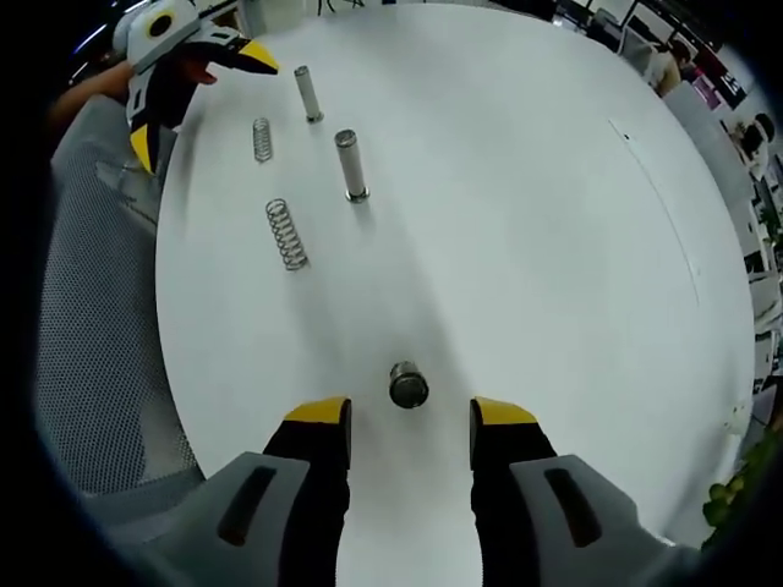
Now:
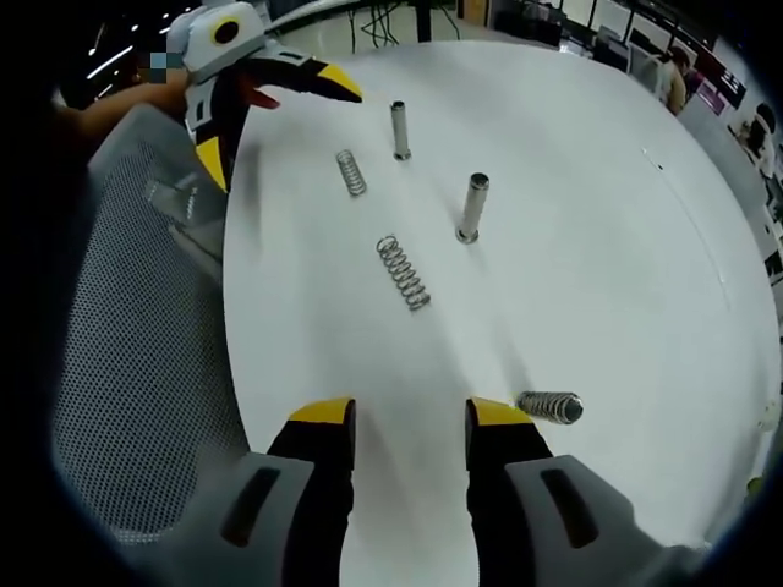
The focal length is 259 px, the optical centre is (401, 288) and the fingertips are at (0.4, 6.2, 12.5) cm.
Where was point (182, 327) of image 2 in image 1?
[123, 289]
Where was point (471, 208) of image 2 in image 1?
[346, 167]
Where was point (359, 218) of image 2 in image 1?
[262, 183]
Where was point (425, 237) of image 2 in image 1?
[318, 200]
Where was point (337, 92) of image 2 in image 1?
[256, 66]
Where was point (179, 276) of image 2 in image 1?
[123, 245]
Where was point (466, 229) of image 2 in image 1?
[353, 188]
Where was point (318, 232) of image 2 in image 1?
[228, 199]
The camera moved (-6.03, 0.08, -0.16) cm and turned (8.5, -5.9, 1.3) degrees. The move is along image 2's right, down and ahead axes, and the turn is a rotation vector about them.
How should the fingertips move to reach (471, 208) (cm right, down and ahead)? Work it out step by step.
In image 1: (346, 167)
Lens distortion: too large to triangulate
Estimated depth ≈ 14.5 cm
Right of the camera ≈ 4.2 cm
Down from the camera ≈ -4.8 cm
Offset = (right, down, depth) - fingertips = (4.2, -4.8, 14.5) - (0.4, 6.2, 12.5) = (3.8, -11.0, 2.0) cm
Would closing now pinch that exact spot? no
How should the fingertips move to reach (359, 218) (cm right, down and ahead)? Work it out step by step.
In image 1: (262, 183)
Lens distortion: too large to triangulate
Estimated depth ≈ 19.9 cm
Right of the camera ≈ -3.4 cm
Down from the camera ≈ -5.6 cm
Offset = (right, down, depth) - fingertips = (-3.4, -5.6, 19.9) - (0.4, 6.2, 12.5) = (-3.8, -11.8, 7.4) cm
Would closing now pinch that exact spot? no
